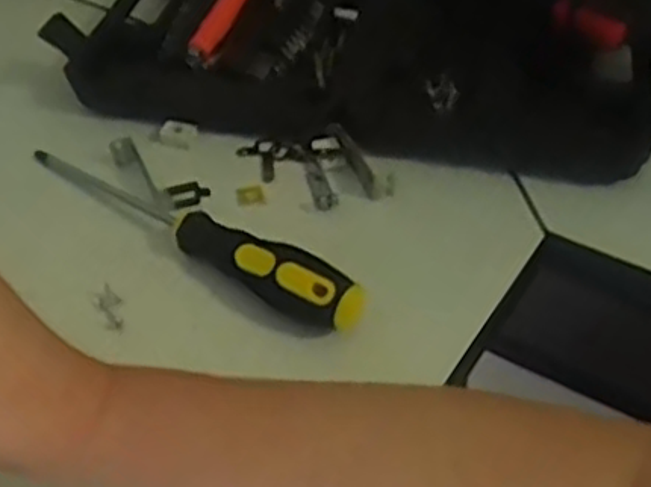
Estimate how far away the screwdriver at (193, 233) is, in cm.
45.3
